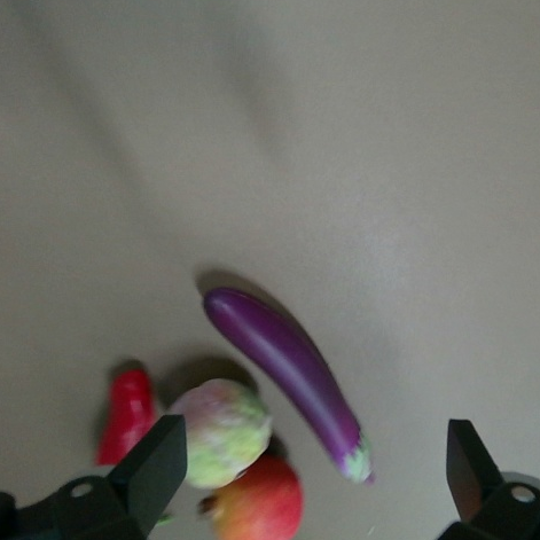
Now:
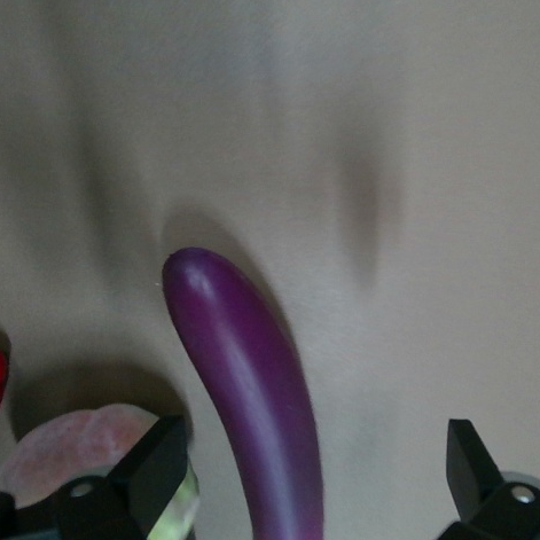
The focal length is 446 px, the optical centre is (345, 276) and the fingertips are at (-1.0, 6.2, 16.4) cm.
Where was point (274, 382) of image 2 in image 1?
[295, 355]
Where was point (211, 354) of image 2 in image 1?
[248, 344]
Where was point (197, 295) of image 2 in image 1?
[224, 314]
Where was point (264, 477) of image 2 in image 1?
[308, 407]
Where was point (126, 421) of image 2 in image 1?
[216, 388]
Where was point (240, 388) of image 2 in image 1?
[273, 361]
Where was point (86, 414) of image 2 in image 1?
[194, 390]
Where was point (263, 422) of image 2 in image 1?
[295, 378]
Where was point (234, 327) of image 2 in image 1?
[254, 327]
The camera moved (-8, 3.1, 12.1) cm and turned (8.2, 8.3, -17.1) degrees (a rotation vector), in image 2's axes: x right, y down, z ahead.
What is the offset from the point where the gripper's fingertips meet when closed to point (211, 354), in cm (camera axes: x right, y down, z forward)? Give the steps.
In image 1: (248, 344)
Lens distortion: small
Corrected for the turn = (248, 344) rotated by (-8.2, -8.3, 17.1) degrees = (147, 371)
Shift in x = 147 − 211 = -64 px
Pixels from centre = 147 − 345 = -198 px
Depth = (focal length × move right − pixels from centre × move ahead) ÷ shift = (446 × (-8) − (-198) × 12.1) ÷ (-64) = (-3568 − (-2395.8)) ÷ (-64) = -1172.2 ÷ (-64) = 18.3 cm
Right of the camera = (x − centre x) × depth ÷ focal length = (211 − 345) × 18.3 ÷ 446 = -5.5 cm
Down from the camera = (y − centre y) × depth ÷ focal length = (354 − 276) × 18.3 ÷ 446 = 3.2 cm
Offset = (right, down, depth) − fingertips = (-5.5, 3.2, 18.3) − (-1.0, 6.2, 16.4) = (-4.5, -3.0, 1.9) cm
Between the fingers? no
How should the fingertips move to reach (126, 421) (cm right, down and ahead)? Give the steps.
In image 1: (216, 388)
Lens distortion: small
Corrected for the turn = (216, 388) rotated by (-8.2, -8.3, 17.1) degrees = (95, 409)
Shift in x = 95 − 126 = -31 px
Pixels from centre = 95 − 345 = -250 px
Depth = (focal length × move right − pixels from centre × move ahead) ÷ shift = (446 × (-8) − (-250) × 12.1) ÷ (-31) = (-3568 − (-3025)) ÷ (-31) = -543 ÷ (-31) = 17.5 cm
Right of the camera = (x − centre x) × depth ÷ focal length = (126 − 345) × 17.5 ÷ 446 = -8.6 cm
Down from the camera = (y − centre y) × depth ÷ focal length = (421 − 276) × 17.5 ÷ 446 = 5.7 cm
Offset = (right, down, depth) − fingertips = (-8.6, 5.7, 17.5) − (-1.0, 6.2, 16.4) = (-7.6, -0.5, 1.1) cm
Between the fingers? no
